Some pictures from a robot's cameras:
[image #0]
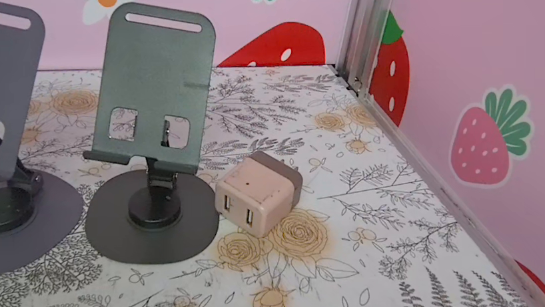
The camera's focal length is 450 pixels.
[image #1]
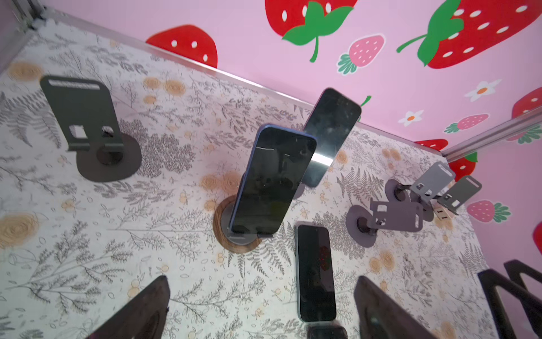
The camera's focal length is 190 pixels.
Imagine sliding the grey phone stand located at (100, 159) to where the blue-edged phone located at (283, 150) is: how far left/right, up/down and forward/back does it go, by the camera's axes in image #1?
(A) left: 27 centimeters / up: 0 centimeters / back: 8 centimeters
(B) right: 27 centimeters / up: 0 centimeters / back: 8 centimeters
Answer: (B) right: 27 centimeters / up: 0 centimeters / back: 8 centimeters
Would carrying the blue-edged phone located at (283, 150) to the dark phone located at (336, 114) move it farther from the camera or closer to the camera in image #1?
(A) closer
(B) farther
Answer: (B) farther
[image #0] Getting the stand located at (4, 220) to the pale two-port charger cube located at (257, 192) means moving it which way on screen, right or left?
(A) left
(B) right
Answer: (B) right
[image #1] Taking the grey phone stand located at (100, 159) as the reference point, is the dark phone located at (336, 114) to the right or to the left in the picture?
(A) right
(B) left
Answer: (A) right
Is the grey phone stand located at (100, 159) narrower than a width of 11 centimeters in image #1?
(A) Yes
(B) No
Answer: (A) Yes
